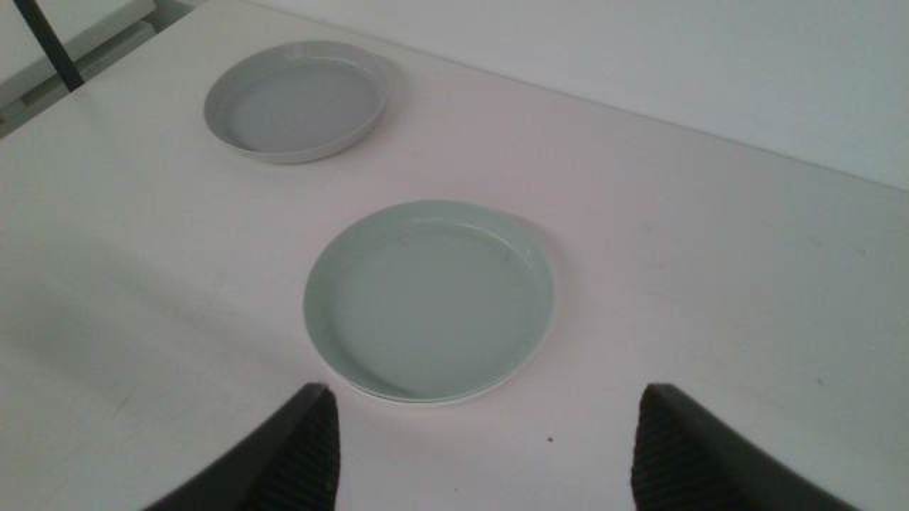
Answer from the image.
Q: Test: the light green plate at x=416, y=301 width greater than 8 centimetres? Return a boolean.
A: true
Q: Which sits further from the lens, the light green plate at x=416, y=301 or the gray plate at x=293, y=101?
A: the gray plate
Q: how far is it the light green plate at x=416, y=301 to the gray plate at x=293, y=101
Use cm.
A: 29.7 centimetres
